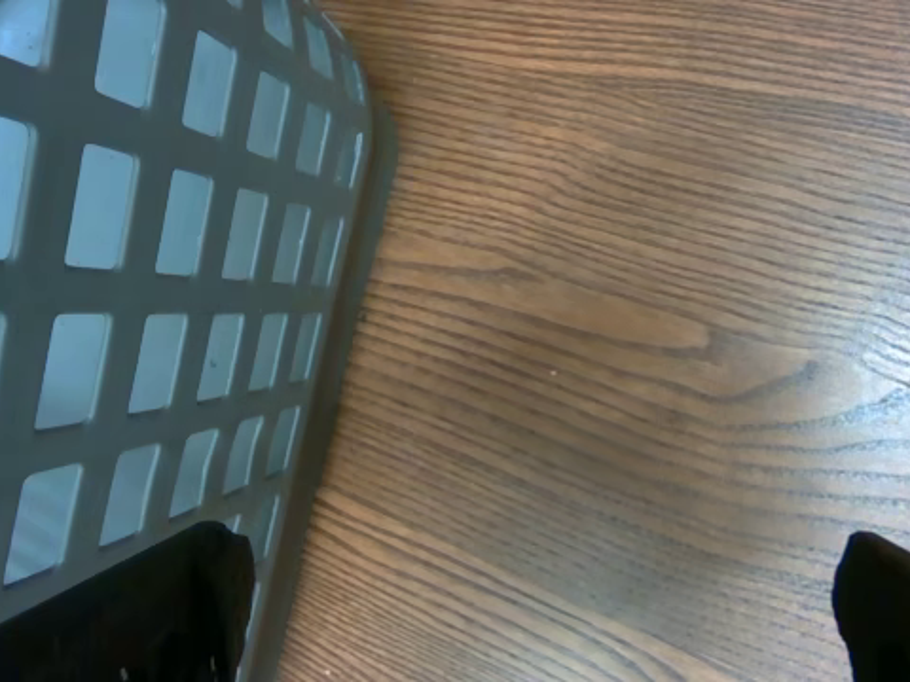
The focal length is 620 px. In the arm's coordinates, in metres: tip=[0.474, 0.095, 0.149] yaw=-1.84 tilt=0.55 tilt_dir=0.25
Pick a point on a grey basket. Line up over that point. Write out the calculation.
Grey basket: at (162, 167)
Where the gripper would land: (646, 436)
Gap right in the picture: about -0.095 m
Gap up in the picture: about 0.074 m
Picture right, in the arm's axes = (cos(yaw), sin(yaw)) = (cos(-1.84), sin(-1.84)) = (-0.266, -0.964)
Picture up, in the arm's axes = (-sin(yaw), cos(yaw)) = (0.964, -0.266)
Move = gap right * picture right + gap up * picture up = -0.095 * (-0.266, -0.964) + 0.074 * (0.964, -0.266) = (0.097, 0.072) m
Goal = tip + move = (0.474, 0.095) + (0.097, 0.072) = (0.571, 0.167) m
Length of the move = sqrt(0.097^2 + 0.072^2) = 0.121 m
Lined up already (within 0.02 m)? 0.121 >= 0.02, so no
